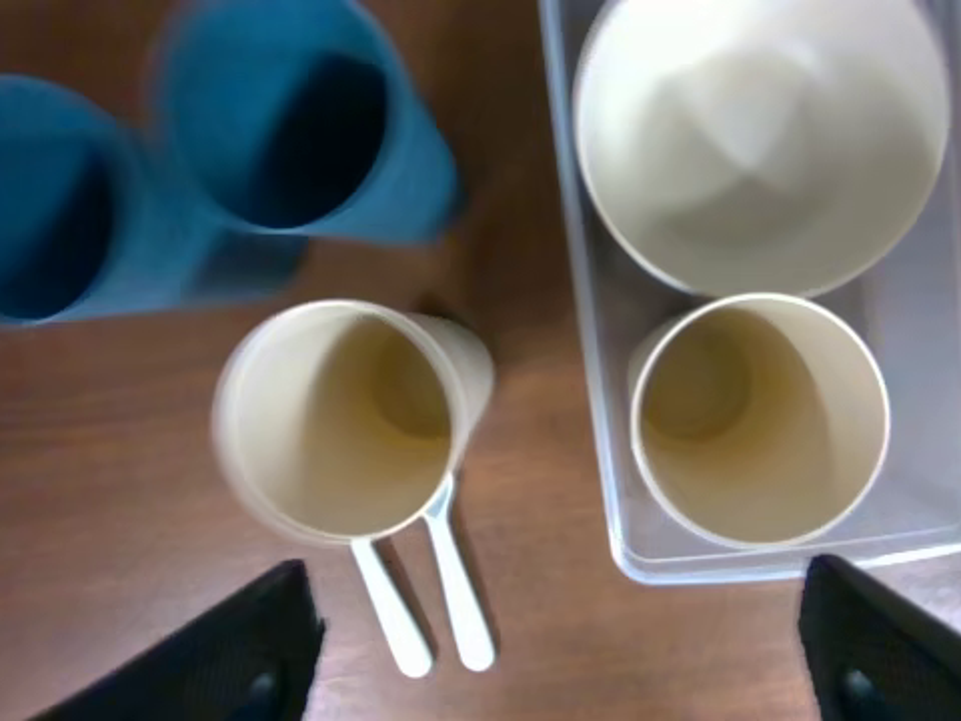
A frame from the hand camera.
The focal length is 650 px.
Give me the fingertip distance to the container located at (x=917, y=307).
36.8 cm.
How far is the spoon located at (x=473, y=639) from where the picture was taken?
41.4 cm.
What lateral and vertical jog brings the TCP onto the line toward the spoon located at (x=473, y=639)?
6.0 cm to the left and 26.9 cm down.
